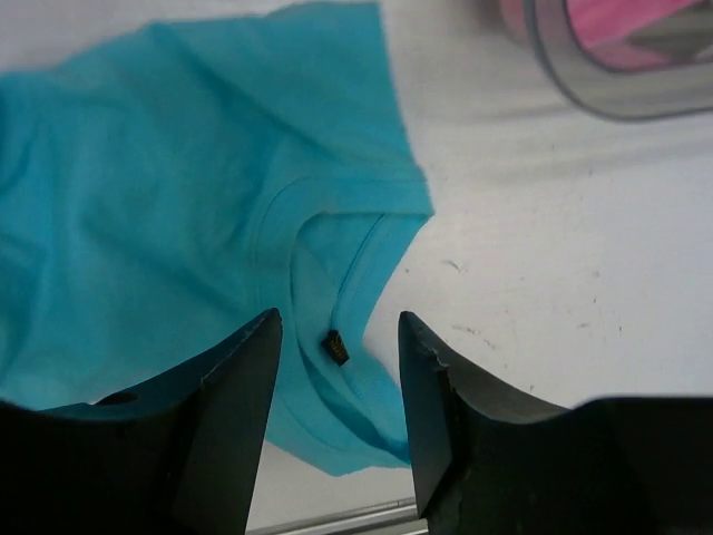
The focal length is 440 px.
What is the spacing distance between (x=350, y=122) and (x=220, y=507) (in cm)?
16.7

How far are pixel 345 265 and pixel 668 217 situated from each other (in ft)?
0.655

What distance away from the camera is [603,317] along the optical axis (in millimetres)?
285

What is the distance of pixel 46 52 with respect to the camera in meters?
0.175

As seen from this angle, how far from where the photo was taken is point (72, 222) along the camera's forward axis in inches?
7.51

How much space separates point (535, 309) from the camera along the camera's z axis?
0.895 feet

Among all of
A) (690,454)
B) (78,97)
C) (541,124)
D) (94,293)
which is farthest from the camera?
(541,124)

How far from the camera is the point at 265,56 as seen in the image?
7.24 inches

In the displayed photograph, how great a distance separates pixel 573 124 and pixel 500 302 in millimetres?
107

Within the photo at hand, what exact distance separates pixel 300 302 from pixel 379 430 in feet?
0.342

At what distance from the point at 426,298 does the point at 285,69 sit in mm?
142

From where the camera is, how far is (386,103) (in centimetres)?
20.5

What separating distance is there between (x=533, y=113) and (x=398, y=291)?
0.384ft

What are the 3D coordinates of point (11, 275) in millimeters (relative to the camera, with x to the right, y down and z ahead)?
(-155, 1, 194)

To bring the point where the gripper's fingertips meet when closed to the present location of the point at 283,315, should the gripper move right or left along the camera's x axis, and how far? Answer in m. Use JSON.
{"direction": "left", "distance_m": 0.032}

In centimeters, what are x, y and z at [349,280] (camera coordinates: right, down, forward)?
(-0.4, 0.3, 23.7)

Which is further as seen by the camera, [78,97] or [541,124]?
[541,124]

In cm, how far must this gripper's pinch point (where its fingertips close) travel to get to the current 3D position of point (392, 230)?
9.5

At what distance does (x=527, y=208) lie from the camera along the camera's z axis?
24.3cm

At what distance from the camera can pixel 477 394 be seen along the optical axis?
82 millimetres

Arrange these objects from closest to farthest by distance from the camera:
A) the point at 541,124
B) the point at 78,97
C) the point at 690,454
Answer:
the point at 690,454 → the point at 78,97 → the point at 541,124

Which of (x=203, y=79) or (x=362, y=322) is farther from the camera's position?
(x=362, y=322)

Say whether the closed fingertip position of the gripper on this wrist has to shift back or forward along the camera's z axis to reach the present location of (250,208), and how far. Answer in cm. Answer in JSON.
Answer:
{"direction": "forward", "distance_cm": 6.1}

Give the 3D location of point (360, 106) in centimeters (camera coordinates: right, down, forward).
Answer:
(0.2, -7.8, 20.2)

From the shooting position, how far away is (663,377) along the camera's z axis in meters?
0.320

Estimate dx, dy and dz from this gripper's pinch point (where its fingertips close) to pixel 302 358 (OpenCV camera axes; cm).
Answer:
(-2.4, 3.1, 9.6)

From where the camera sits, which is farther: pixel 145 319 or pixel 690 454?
pixel 145 319
